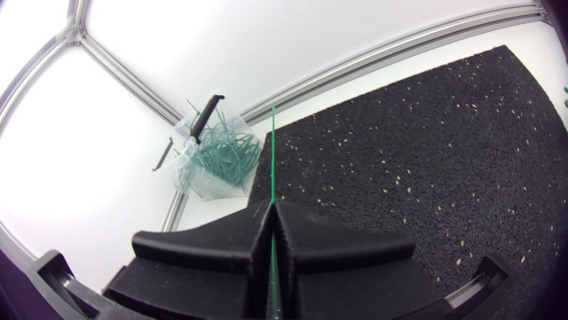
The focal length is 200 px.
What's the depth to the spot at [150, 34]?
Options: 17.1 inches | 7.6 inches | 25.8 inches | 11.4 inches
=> 17.1 inches
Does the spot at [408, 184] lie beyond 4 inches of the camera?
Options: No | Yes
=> Yes
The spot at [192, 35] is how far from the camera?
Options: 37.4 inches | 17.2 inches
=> 17.2 inches
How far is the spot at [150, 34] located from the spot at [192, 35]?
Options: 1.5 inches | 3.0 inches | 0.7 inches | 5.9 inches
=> 5.9 inches
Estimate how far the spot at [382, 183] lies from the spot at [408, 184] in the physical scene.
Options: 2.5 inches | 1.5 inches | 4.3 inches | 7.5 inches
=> 1.5 inches
